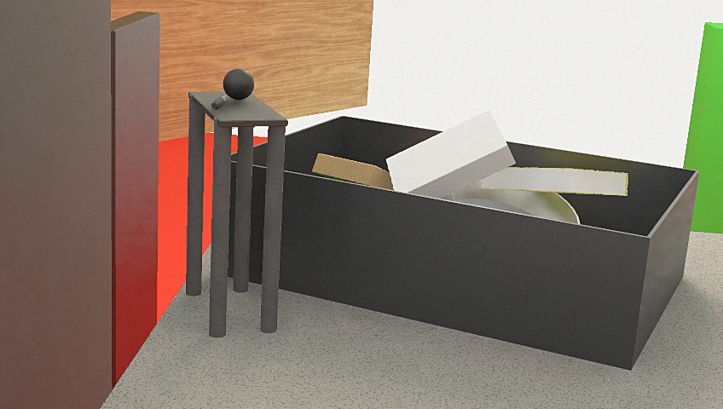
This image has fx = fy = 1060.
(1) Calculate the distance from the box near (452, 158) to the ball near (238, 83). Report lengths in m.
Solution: 0.33
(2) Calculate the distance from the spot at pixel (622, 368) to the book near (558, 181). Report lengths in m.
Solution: 0.29
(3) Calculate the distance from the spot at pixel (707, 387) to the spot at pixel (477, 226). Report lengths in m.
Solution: 0.33
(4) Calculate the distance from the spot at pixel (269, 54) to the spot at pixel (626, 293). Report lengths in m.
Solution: 5.50
